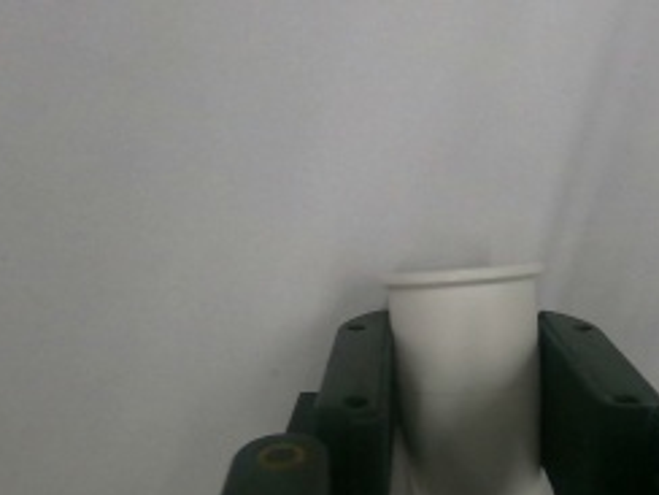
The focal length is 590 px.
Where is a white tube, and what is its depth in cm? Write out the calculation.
Location: (465, 317)
Edge pixels: (410, 460), (535, 457)
Apparent span = √((535 − 410)² + (460 − 457)²) = 125 px
True span ≈ 1.9 cm
Distance = focal length × true span ÷ apparent span = 590 × 1.9 ÷ 125 = 9.0 cm
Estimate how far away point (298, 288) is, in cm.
10.7
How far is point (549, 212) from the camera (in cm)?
11.3
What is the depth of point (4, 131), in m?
0.098
